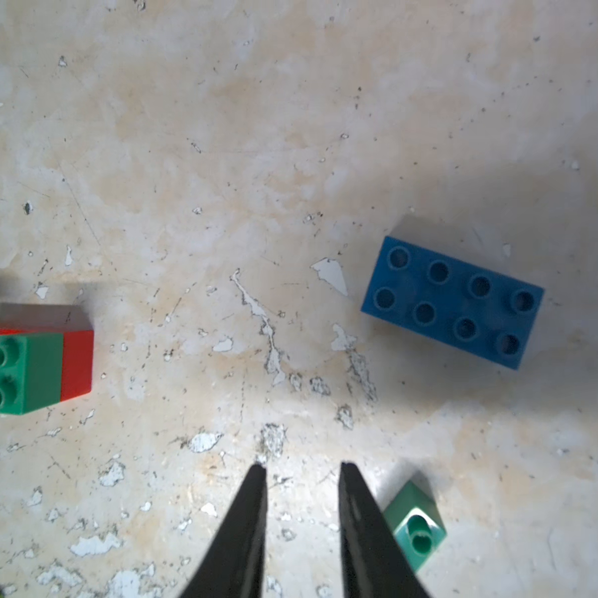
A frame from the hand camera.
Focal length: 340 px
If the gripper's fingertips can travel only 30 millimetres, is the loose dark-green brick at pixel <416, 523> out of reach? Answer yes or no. Yes.
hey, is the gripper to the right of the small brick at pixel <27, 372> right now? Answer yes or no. Yes.
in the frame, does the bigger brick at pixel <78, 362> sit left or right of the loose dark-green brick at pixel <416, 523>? Left.
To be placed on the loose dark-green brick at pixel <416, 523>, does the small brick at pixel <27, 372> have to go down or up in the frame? Down.
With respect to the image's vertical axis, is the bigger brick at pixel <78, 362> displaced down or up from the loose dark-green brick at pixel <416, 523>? Up.
